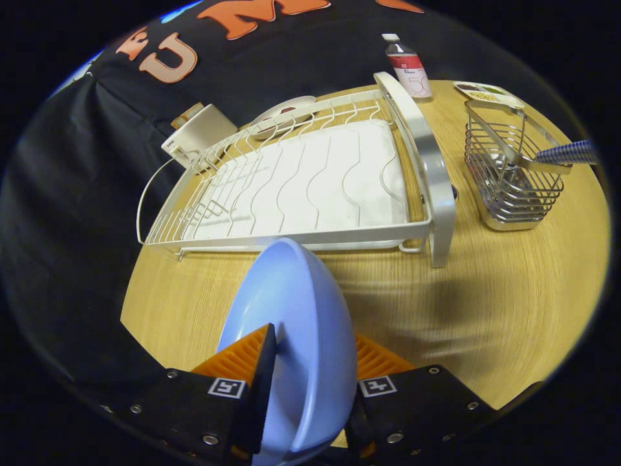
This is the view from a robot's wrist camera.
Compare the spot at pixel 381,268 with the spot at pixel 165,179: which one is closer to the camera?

The spot at pixel 381,268

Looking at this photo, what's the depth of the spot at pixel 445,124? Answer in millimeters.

About 249 mm

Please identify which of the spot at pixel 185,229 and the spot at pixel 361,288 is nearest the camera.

The spot at pixel 361,288

